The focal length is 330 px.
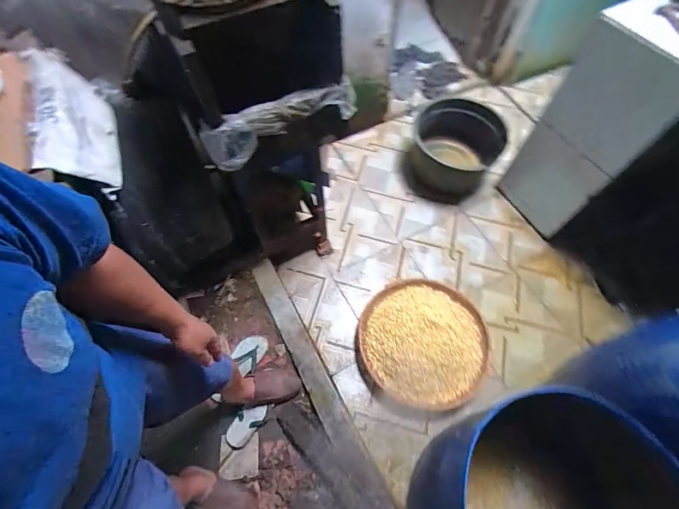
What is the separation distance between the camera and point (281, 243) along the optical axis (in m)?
1.54

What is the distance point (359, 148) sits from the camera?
195.6cm

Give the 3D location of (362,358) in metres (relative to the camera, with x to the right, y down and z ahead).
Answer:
(0.098, 0.437, 1.406)

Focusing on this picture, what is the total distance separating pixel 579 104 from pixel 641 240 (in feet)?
2.07

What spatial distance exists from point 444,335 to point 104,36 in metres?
1.59

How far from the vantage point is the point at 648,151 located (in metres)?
1.23

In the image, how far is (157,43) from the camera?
108.9 cm

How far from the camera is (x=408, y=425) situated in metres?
1.29

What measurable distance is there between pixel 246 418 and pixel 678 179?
1819mm

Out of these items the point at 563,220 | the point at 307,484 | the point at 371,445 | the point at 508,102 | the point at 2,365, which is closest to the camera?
the point at 2,365

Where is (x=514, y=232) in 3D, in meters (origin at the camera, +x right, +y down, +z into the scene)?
(0.868, -0.108, 1.646)

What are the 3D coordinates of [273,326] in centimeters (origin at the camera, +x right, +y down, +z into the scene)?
(-27.0, 29.3, 135.7)

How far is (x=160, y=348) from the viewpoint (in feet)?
2.10

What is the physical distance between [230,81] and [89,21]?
57.1cm

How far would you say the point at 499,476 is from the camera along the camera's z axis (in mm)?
1118

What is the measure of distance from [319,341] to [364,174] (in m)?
0.99

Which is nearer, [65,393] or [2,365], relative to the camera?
[2,365]

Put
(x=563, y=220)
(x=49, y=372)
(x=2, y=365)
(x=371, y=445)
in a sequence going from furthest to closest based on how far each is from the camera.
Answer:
(x=563, y=220) > (x=371, y=445) > (x=49, y=372) > (x=2, y=365)

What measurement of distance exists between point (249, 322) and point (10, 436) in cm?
119.2

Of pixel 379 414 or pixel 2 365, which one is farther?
pixel 379 414

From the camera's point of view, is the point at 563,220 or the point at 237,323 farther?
the point at 563,220

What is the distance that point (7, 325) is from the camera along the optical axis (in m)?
0.20

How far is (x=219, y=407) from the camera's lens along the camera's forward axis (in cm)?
121.1
